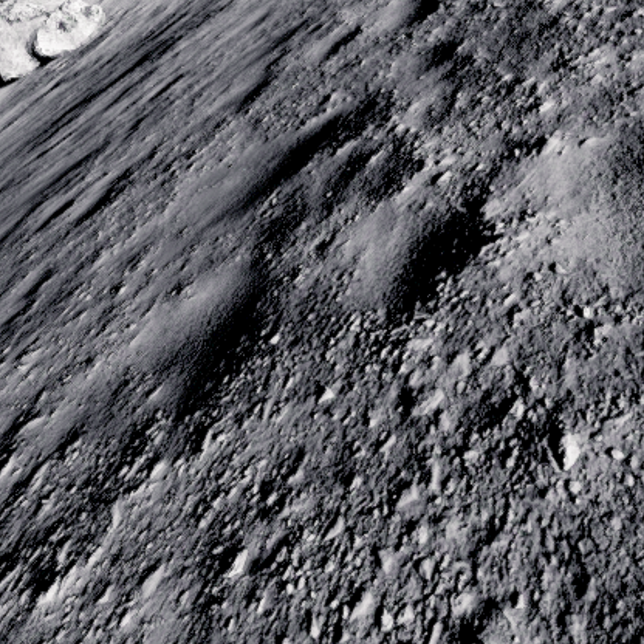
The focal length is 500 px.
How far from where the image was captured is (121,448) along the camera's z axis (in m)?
2.46

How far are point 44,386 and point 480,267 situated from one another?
2802 millimetres

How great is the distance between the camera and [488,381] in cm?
163

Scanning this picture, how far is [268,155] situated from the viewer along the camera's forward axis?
4029 millimetres

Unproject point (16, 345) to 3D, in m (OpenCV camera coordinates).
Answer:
(-2.33, 0.16, 4.01)

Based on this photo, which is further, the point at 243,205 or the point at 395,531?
the point at 243,205

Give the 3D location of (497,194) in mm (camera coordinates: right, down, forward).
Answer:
(815, -595, 2190)

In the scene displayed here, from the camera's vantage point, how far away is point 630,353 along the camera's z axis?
143 centimetres

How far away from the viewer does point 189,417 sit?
2.34 metres

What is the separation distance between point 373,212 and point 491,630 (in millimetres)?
1928

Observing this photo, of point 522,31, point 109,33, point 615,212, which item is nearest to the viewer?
point 615,212

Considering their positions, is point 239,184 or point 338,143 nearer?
point 338,143

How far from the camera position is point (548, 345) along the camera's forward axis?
1.59m

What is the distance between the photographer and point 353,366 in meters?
1.99

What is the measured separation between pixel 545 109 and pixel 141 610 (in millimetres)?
2781

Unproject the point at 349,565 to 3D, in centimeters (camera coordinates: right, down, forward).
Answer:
(8, 69, 151)

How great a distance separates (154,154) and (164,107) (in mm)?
2085

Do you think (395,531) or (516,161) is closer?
(395,531)

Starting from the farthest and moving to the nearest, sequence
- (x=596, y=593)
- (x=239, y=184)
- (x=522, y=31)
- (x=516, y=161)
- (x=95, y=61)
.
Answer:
(x=95, y=61) > (x=239, y=184) > (x=522, y=31) > (x=516, y=161) > (x=596, y=593)

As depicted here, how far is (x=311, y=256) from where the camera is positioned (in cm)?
267

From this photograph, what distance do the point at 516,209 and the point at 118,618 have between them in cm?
213

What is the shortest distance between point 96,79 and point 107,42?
18.1 ft

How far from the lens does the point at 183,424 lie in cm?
232
